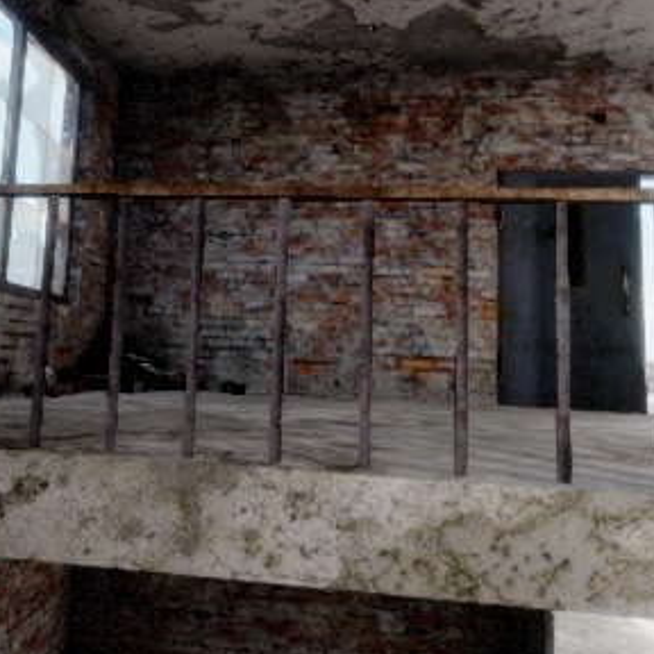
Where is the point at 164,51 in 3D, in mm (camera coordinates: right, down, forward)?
(-1563, -2657, 6612)

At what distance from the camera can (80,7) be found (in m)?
5.73

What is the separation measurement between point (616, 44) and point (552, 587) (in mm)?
5904

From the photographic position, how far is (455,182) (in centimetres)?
712

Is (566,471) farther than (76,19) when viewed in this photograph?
No

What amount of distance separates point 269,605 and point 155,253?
3.44 m

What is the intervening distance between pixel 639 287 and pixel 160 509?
5.81m

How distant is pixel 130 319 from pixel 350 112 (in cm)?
302

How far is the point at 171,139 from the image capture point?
23.6 feet

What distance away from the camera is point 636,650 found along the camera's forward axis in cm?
1144

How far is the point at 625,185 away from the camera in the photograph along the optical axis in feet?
22.6

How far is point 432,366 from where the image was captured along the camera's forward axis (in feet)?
23.1

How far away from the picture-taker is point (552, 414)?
5932 mm

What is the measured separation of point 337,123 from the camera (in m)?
7.17

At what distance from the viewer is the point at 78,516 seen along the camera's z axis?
2.05 m

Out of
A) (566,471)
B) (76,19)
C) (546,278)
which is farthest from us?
(546,278)

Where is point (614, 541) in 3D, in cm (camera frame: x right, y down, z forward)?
(71, 53, 203)

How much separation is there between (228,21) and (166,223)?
209cm

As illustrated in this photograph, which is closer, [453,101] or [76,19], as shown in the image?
[76,19]

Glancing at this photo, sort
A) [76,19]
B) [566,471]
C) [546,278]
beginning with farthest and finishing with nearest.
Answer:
[546,278], [76,19], [566,471]

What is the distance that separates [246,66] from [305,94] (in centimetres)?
65

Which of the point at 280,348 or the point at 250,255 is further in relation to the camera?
the point at 250,255

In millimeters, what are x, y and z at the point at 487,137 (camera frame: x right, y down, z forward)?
(1498, -1855, 7136)
